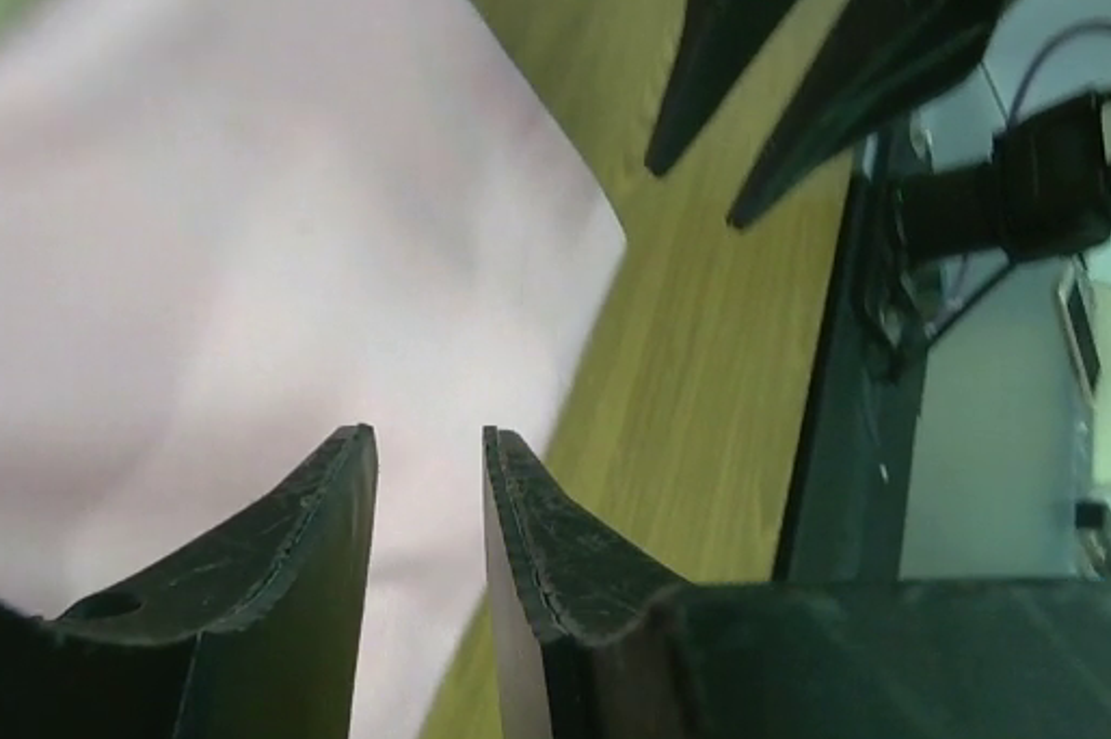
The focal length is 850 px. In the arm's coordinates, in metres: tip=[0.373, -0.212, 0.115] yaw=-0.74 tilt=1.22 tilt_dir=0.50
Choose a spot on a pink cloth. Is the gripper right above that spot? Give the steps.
Pink cloth: at (249, 199)
Where the gripper would land: (194, 470)
Offset right in the picture: about 0.011 m
Offset up in the picture: about 0.077 m
Picture right, in the arm's axes = (cos(yaw), sin(yaw)) = (cos(-0.74), sin(-0.74)) = (0.738, -0.674)
Picture up, in the arm's axes = (-sin(yaw), cos(yaw)) = (0.674, 0.738)
Move = offset right * picture right + offset up * picture up = 0.011 * (0.738, -0.674) + 0.077 * (0.674, 0.738) = (0.060, 0.049) m
New position = tip + move = (0.373, -0.212) + (0.060, 0.049) = (0.433, -0.163) m
Length of the move = sqrt(0.060^2 + 0.049^2) = 0.077 m
Lined up (within 0.02 m)? 0.077 >= 0.02, so no
